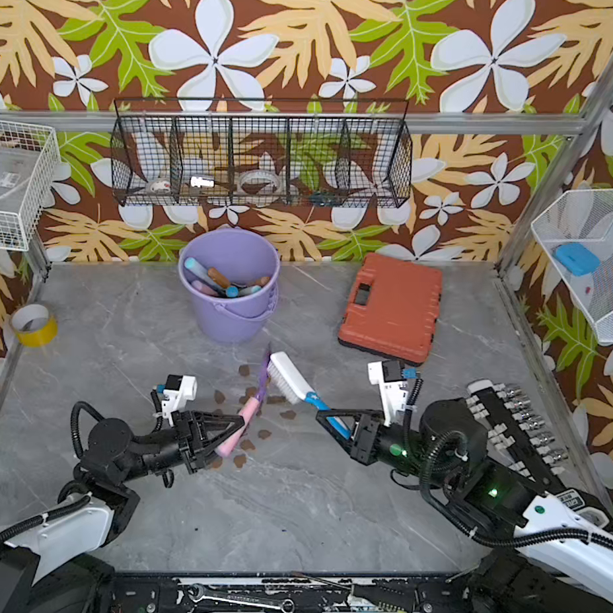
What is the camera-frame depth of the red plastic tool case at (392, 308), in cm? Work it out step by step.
Edge pixels: (346, 296), (438, 319)
True size ≈ 20.5 cm
Apparent size = sqrt((438 - 346)^2 + (319 - 296)^2) = 95 px
Focal length ≈ 480 px
Distance from the camera = focal length * true size / apparent size = 480 * 20.5 / 95 = 103.6 cm
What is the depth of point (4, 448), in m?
0.930
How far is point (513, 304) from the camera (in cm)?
120.1
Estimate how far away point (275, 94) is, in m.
0.917
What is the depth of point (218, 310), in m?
0.926
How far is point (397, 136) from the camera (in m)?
0.943
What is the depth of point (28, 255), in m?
1.203
